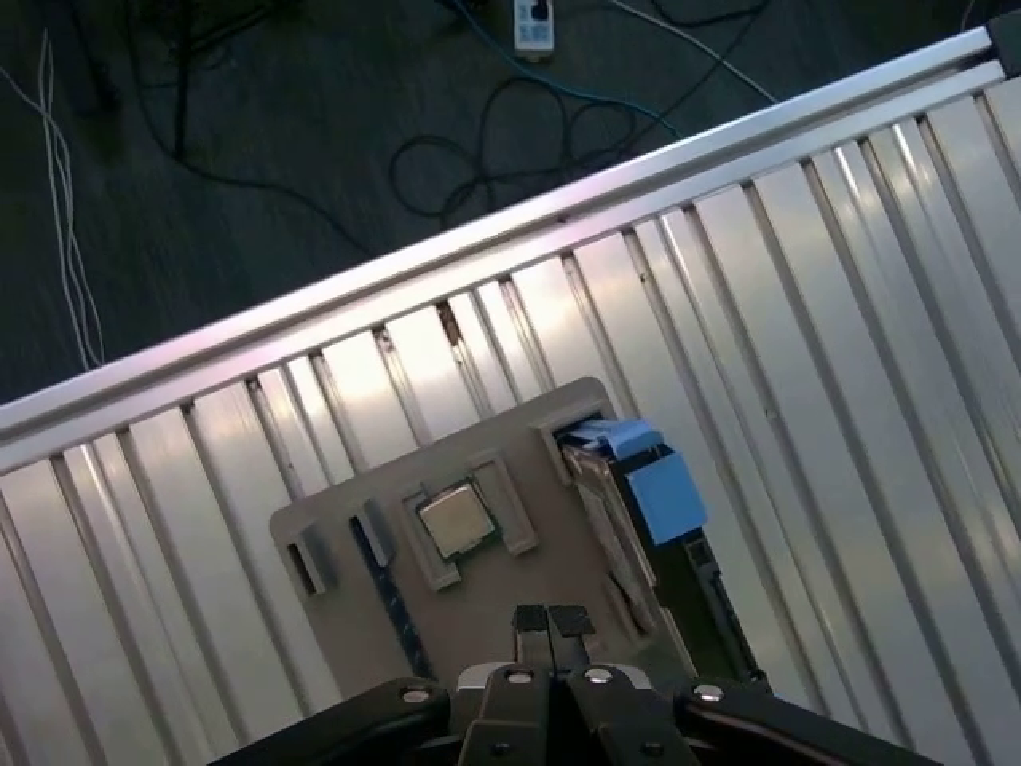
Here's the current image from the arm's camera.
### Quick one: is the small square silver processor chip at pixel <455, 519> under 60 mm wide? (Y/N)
Y

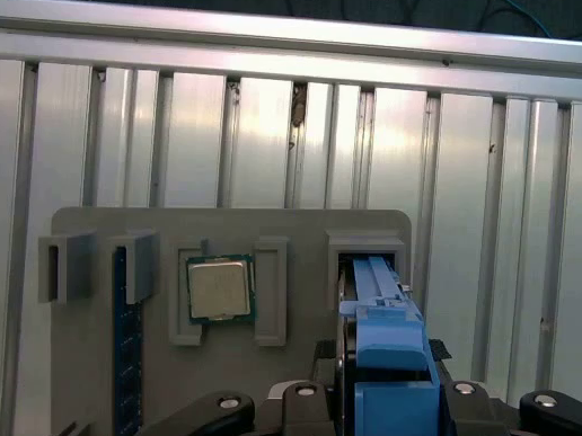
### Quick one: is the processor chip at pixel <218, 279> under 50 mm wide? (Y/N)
Y

